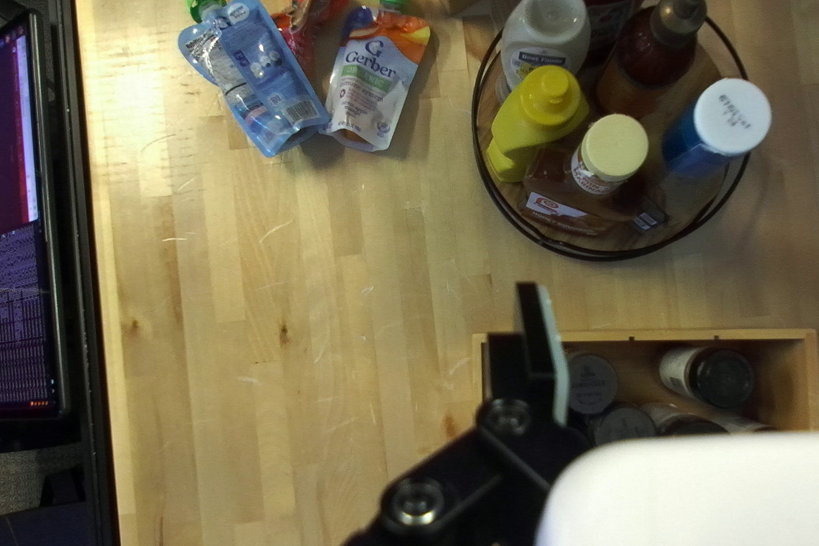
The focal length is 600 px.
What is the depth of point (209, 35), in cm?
51.1
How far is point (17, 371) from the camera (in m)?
0.55
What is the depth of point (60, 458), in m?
1.57
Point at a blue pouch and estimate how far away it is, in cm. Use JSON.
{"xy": [236, 50], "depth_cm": 51.4}
